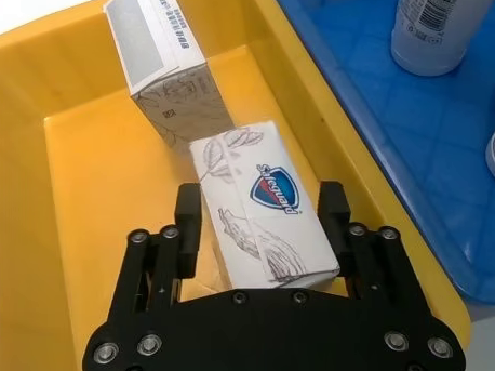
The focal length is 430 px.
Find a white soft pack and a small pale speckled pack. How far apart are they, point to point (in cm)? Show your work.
White soft pack: at (262, 207), depth ≈ 14.5 cm
Small pale speckled pack: at (161, 67), depth ≈ 16.1 cm
Offset in the image plane ≈ 6.3 cm
Depth offset = 16.1 - 14.5 = 1.6 cm
Straight-line distance = √(offset in the image plane² + depth offset²) = √(6.3² + 1.6²) = 6.5 cm
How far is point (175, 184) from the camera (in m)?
0.264
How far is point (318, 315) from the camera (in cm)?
11.5
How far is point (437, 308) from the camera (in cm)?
15.0
